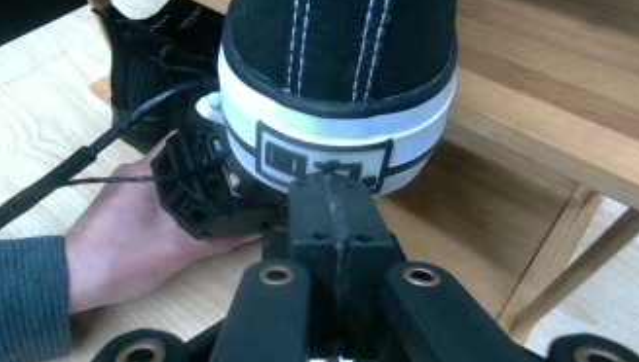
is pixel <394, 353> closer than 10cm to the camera Yes
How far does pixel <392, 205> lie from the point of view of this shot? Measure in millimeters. 357mm
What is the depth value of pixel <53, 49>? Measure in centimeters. 50.0cm
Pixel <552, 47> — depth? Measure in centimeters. 18.9cm
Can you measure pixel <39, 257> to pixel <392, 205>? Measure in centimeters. 25.7cm
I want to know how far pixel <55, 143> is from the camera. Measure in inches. 15.8in
